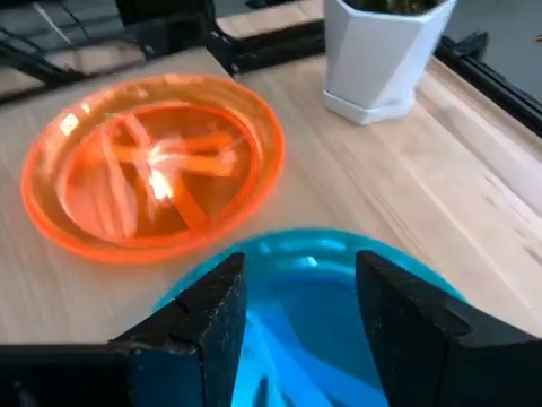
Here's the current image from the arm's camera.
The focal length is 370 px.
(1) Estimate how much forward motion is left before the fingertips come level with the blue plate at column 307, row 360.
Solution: 0.032 m from the fingertips.
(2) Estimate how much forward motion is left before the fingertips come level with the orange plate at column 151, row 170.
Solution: 0.131 m from the fingertips.
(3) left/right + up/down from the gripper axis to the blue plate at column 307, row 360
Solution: Move the gripper 0.007 m to the right and 0.066 m down.
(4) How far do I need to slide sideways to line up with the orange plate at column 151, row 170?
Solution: Roughly 0.085 m to the left.
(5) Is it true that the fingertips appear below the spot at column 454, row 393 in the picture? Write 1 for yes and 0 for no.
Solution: 0.
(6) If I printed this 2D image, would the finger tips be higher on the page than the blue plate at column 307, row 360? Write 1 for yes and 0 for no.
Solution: 1.
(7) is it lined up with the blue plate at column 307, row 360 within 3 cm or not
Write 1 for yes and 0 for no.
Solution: 0
